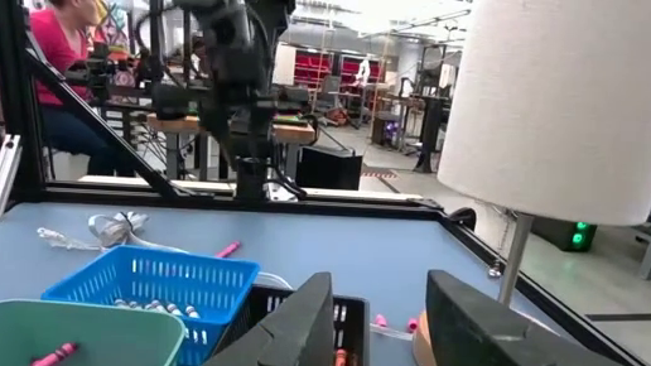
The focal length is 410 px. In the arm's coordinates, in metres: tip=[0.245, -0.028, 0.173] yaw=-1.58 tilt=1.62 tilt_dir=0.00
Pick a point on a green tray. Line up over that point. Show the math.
Green tray: at (11, 332)
Spot straight below the gripper: below the picture
Gap right in the picture ≈ -0.242 m
Gap up in the picture ≈ 0.171 m
Picture right, in the arm's axes = (cos(yaw), sin(yaw)) = (cos(-1.58), sin(-1.58)) = (-0.009, -1.000)
Picture up, in the arm's axes = (-sin(yaw), cos(yaw)) = (1.000, -0.009)
Move = gap right * picture right + gap up * picture up = -0.242 * (-0.009, -1.000) + 0.171 * (1.000, -0.009) = (0.173, 0.240) m
New position = tip + move = (0.245, -0.028) + (0.173, 0.240) = (0.418, 0.212) m
Length of the move = sqrt(0.173^2 + 0.240^2) = 0.296 m
Lined up before the move (within 0.02 m)? 0.296 >= 0.02, so no
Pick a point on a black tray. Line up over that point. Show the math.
Black tray: at (266, 297)
Spot straight below the gripper: below the picture
Gap right in the picture ≈ -0.062 m
Gap up in the picture ≈ 0.249 m
Picture right, in the arm's axes = (cos(yaw), sin(yaw)) = (cos(-1.58), sin(-1.58)) = (-0.009, -1.000)
Picture up, in the arm's axes = (-sin(yaw), cos(yaw)) = (1.000, -0.009)
Move = gap right * picture right + gap up * picture up = -0.062 * (-0.009, -1.000) + 0.249 * (1.000, -0.009) = (0.250, 0.060) m
New position = tip + move = (0.245, -0.028) + (0.250, 0.060) = (0.495, 0.032) m
Length of the move = sqrt(0.250^2 + 0.060^2) = 0.257 m
Lined up before the move (within 0.02 m)? 0.257 >= 0.02, so no
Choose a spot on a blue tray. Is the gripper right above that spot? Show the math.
Blue tray: at (140, 275)
Spot straight below the gripper: below the picture
Gap right in the picture ≈ -0.203 m
Gap up in the picture ≈ 0.297 m
Picture right, in the arm's axes = (cos(yaw), sin(yaw)) = (cos(-1.58), sin(-1.58)) = (-0.009, -1.000)
Picture up, in the arm's axes = (-sin(yaw), cos(yaw)) = (1.000, -0.009)
Move = gap right * picture right + gap up * picture up = -0.203 * (-0.009, -1.000) + 0.297 * (1.000, -0.009) = (0.299, 0.200) m
New position = tip + move = (0.245, -0.028) + (0.299, 0.200) = (0.544, 0.172) m
Length of the move = sqrt(0.299^2 + 0.200^2) = 0.360 m
Lined up (within 0.02 m)? 0.360 >= 0.02, so no
